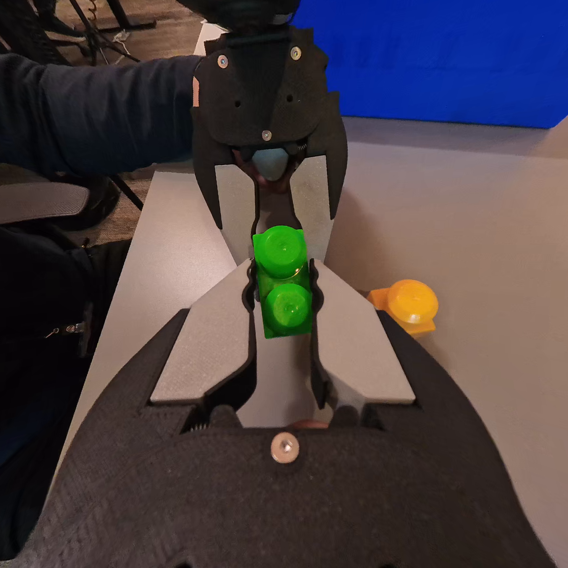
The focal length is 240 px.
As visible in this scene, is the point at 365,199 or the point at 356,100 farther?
the point at 356,100

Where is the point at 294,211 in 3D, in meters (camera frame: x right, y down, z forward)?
(0.007, -0.048, 0.160)

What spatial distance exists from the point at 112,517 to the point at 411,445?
2.35 inches

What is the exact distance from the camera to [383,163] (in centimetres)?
25.0

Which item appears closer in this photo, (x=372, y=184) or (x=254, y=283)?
(x=254, y=283)

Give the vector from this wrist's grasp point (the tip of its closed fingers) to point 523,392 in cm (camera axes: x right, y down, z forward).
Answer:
(15.9, 8.7, 0.6)

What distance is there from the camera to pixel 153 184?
26.9 cm

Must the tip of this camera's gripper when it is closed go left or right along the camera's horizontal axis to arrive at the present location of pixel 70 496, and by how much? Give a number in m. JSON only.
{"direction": "left", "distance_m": 0.041}

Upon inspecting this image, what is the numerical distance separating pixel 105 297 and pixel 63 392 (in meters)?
0.146

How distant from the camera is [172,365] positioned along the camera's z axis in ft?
0.233

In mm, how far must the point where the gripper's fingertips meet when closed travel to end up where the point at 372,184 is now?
152

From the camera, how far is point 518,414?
15.4cm

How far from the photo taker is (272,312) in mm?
122

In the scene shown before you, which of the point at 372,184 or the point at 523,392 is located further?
the point at 372,184

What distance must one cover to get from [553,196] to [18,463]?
66.6 cm

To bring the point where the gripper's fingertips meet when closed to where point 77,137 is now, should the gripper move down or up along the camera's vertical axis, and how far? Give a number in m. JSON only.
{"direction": "up", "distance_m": 0.141}

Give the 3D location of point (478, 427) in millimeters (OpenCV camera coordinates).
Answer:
(47, 34, 57)

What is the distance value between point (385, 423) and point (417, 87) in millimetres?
310

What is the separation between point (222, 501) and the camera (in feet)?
0.139

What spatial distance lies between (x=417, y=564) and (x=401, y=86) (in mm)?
329

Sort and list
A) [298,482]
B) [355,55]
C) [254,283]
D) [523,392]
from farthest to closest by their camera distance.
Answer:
[355,55] > [523,392] > [254,283] > [298,482]

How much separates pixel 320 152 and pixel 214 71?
0.073 meters

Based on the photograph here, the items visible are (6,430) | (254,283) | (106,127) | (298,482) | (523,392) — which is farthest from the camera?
(6,430)

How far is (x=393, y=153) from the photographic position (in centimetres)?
25.4

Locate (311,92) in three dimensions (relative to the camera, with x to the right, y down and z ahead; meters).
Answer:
(0.016, -0.109, 0.136)

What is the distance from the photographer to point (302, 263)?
128 millimetres

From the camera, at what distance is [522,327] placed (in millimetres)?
174
